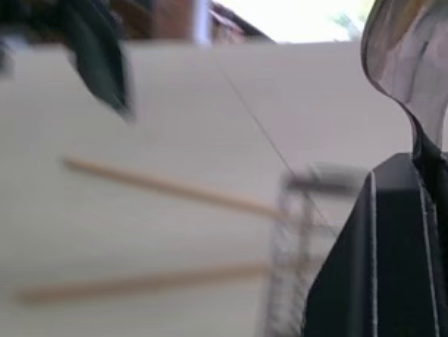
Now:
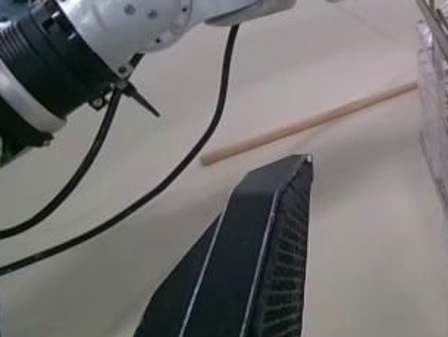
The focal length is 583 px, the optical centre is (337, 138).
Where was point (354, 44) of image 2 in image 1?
[263, 188]
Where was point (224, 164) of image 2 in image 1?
[44, 304]
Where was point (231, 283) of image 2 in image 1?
on the gripper
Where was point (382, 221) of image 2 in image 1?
out of view
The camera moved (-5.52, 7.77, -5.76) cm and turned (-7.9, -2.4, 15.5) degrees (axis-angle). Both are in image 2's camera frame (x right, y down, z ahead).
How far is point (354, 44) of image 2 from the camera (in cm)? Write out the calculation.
Same point in image 1: (263, 188)
Lens distortion: small
With the camera's turn undone = (263, 188) rotated by (7.9, 2.4, -15.5) degrees = (293, 123)
Parallax in y = 123 - 44 = 79 px
Pixels from centre = 123 - 138 = -15 px
Depth = (focal length * move down - pixels from centre * move ahead) / parallax = (583 * 7.77 - (-15) * (-5.76)) / 79 = (4529.91 - 86.4) / 79 = 4443.51 / 79 = 56.2 cm
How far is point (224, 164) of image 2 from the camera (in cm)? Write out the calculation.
Same point in image 1: (44, 304)
Lens distortion: small
With the camera's turn undone = (44, 304) rotated by (7.9, 2.4, -15.5) degrees = (125, 283)
Parallax in y = 283 - 164 = 119 px
Pixels from centre = 283 - 138 = 145 px
Depth = (focal length * move down - pixels from centre * move ahead) / parallax = (583 * 7.77 - 145 * (-5.76)) / 119 = (4529.91 - (-835.2)) / 119 = 5365.11 / 119 = 45.1 cm
